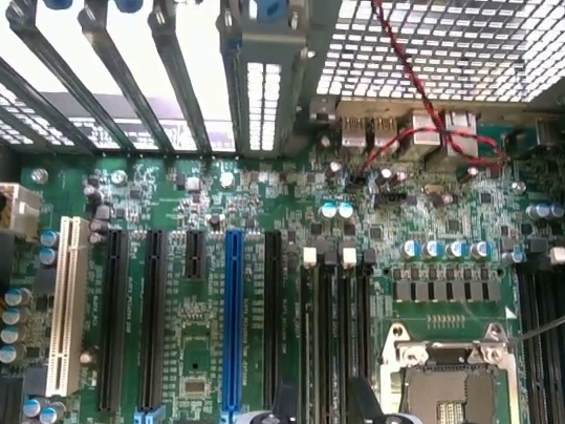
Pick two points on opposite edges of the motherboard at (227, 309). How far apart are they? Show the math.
Real size ≈ 27.4 cm
Endpoints: (11, 319), (530, 296)
Size in the image = √((530 − 11)² + (319 − 296)²) = 520 px
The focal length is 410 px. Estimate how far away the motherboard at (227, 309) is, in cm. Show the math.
Depth = focal length × real size / size in the image = 410 × 27.4 / 520 = 21.6 cm
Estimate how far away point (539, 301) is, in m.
0.231
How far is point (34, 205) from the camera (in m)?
0.211
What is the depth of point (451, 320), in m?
0.228
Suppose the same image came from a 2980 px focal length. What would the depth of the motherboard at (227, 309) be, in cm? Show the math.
Depth = focal length × real size / size in the image = 2980 × 27.4 / 520 = 157.0 cm
